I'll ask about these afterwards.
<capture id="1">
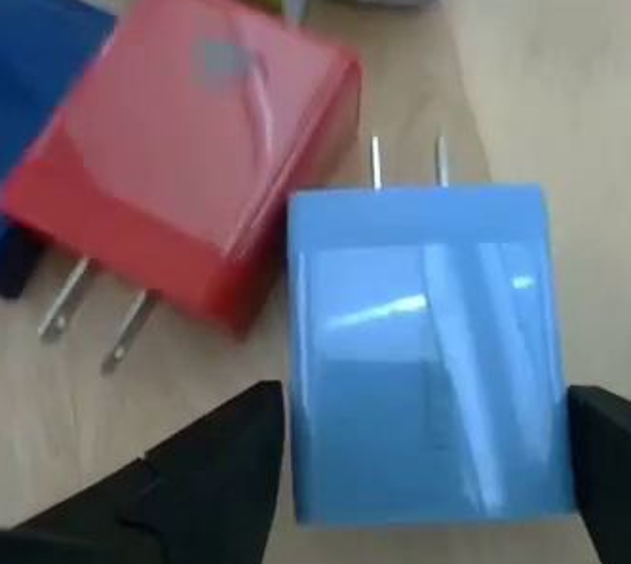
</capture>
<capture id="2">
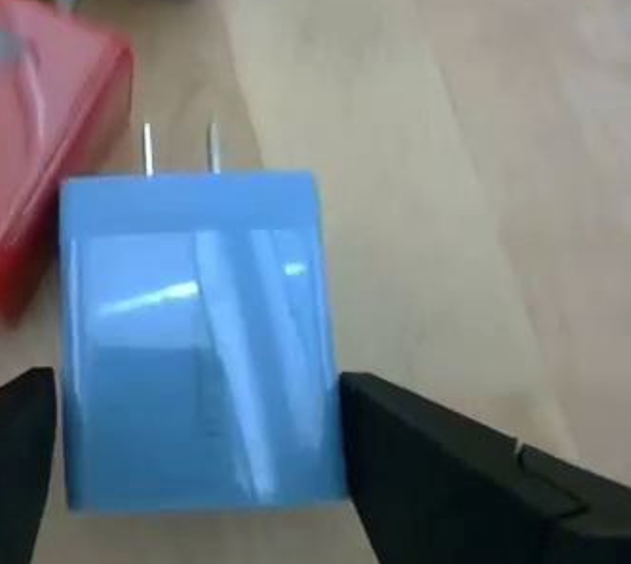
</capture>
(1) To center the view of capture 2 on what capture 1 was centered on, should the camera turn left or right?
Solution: Left.
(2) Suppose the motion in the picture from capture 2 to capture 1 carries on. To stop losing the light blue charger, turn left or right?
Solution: Right.
